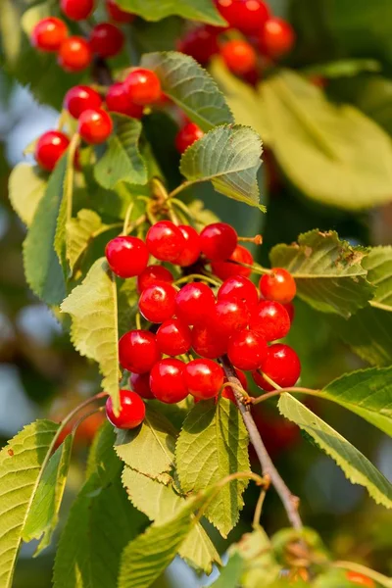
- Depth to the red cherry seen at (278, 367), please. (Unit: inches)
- Approx. 20.9 inches
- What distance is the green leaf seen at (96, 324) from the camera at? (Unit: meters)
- Approx. 0.523 meters
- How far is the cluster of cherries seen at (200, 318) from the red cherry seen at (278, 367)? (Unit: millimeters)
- Approx. 40 millimeters
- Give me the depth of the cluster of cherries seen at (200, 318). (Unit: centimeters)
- Approx. 52.2 centimeters
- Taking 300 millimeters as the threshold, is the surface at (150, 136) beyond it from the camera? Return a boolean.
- True
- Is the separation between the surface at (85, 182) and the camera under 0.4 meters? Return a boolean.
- False
